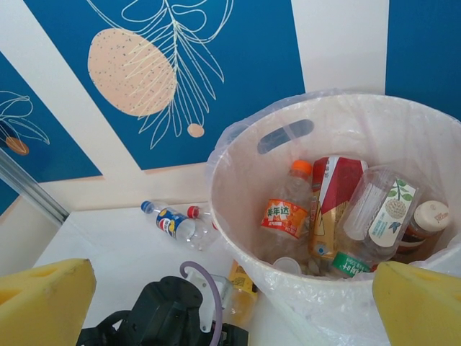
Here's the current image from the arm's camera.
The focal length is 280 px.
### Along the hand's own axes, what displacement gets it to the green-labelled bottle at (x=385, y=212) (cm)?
Right: 17.3 centimetres; down: 10.9 centimetres; forward: 19.5 centimetres

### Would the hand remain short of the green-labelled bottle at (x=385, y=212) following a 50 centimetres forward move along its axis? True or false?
False

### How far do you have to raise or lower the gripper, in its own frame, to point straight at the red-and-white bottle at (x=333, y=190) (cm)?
Down: 11.7 centimetres

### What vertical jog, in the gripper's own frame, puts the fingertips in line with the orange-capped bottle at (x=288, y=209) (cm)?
Down: 14.7 centimetres

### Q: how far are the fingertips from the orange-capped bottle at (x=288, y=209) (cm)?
30.7 centimetres

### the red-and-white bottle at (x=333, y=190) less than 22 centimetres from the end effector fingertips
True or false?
False

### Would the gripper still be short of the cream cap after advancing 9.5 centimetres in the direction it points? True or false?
True

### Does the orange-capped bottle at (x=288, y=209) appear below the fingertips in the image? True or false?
False

